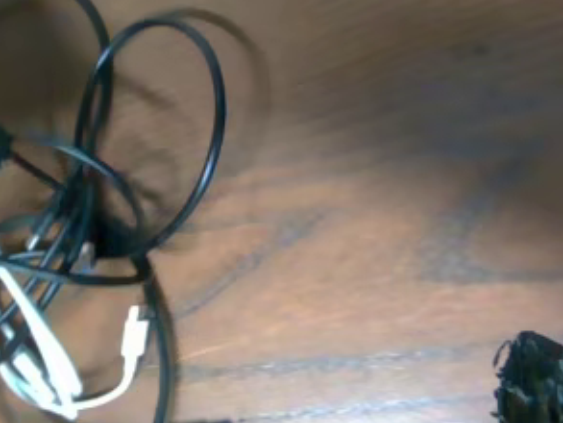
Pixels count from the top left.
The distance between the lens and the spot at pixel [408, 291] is 26.4 cm.
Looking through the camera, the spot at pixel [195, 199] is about 28.9 cm away.
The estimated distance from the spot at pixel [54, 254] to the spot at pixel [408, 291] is 16.5 cm.
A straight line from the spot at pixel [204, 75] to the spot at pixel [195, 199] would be 6.1 cm long.
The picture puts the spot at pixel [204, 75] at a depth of 30.0 cm.
